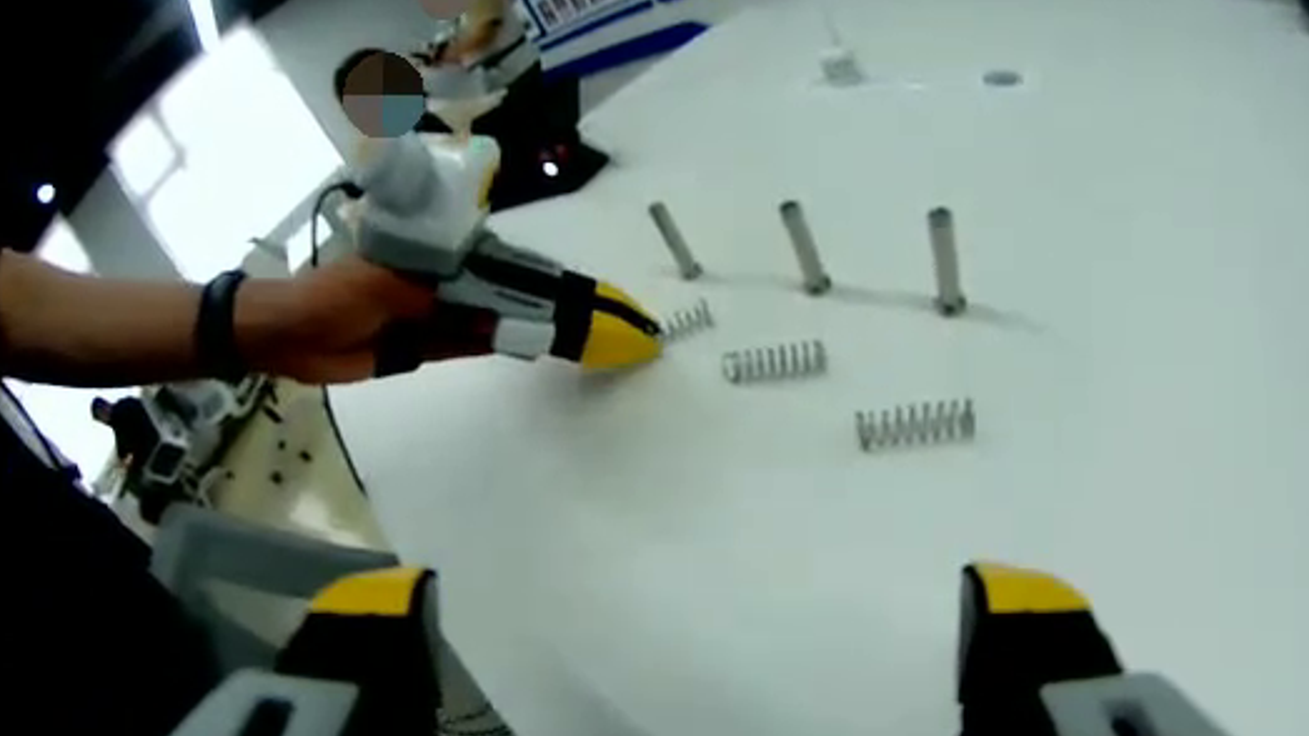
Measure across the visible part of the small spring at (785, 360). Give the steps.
Actual size ≈ 5.3 cm
Edges: (722, 368), (823, 356)
Size in the image = √((823 - 722)² + (368 - 356)²) = 102 px
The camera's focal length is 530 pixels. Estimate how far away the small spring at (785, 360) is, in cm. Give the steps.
Depth = focal length · actual size / size in the image = 530 · 5.3 / 102 = 27.5 cm
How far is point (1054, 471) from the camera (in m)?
0.166
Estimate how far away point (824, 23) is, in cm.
72.8
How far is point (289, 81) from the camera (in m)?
2.848
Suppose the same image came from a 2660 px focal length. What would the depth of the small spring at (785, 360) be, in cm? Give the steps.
Depth = focal length · actual size / size in the image = 2660 · 5.3 / 102 = 138.2 cm
